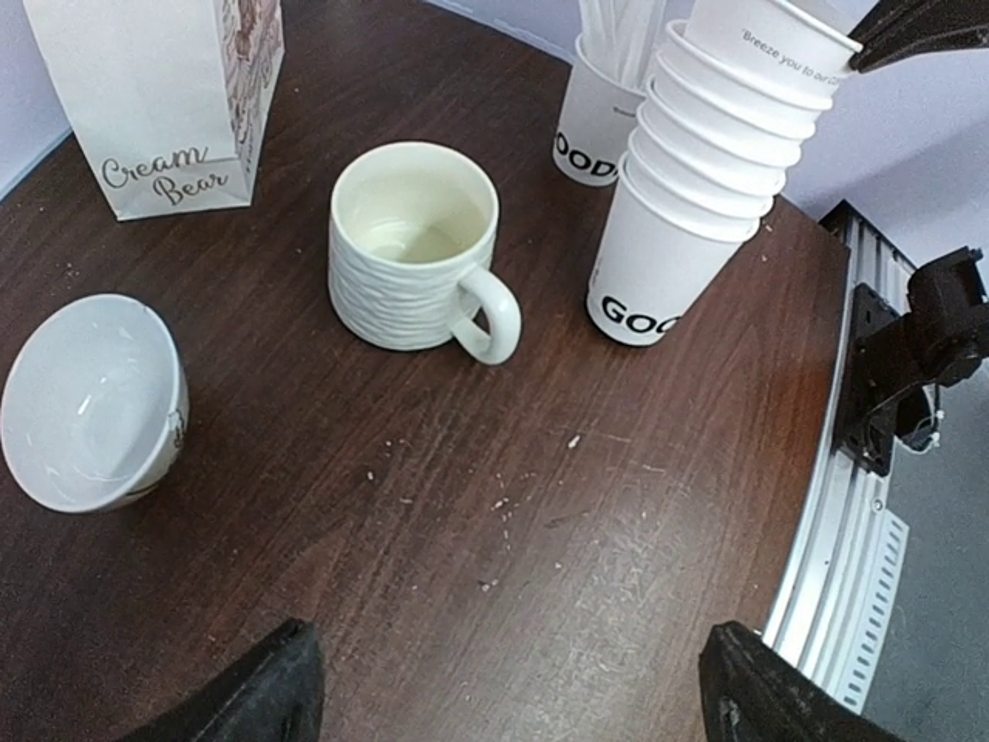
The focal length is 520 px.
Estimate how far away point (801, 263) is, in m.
0.44
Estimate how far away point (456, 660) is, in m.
0.26
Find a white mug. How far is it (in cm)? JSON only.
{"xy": [413, 204], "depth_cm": 32.1}
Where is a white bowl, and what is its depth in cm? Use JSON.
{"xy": [95, 408], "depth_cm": 24.3}
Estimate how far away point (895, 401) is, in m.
0.37
